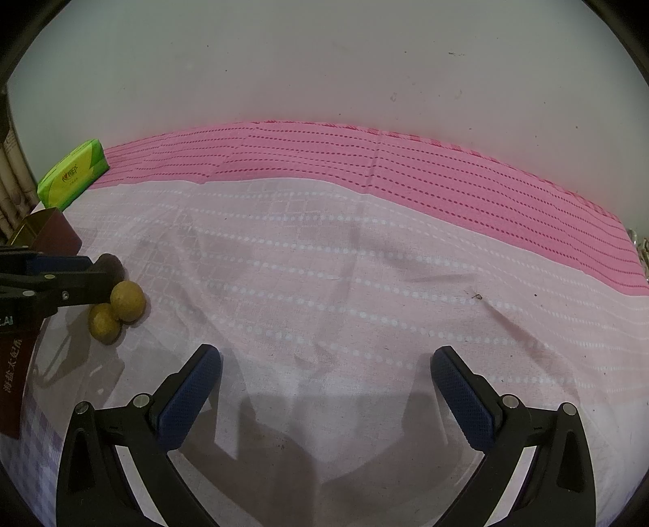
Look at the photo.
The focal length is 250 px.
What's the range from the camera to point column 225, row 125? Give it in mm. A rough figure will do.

Approx. 279 millimeters.

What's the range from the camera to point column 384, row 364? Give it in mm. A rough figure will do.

Approx. 106 millimeters.

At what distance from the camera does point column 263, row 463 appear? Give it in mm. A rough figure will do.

Approx. 81 millimeters.

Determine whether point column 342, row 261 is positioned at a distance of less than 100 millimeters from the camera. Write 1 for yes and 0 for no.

0

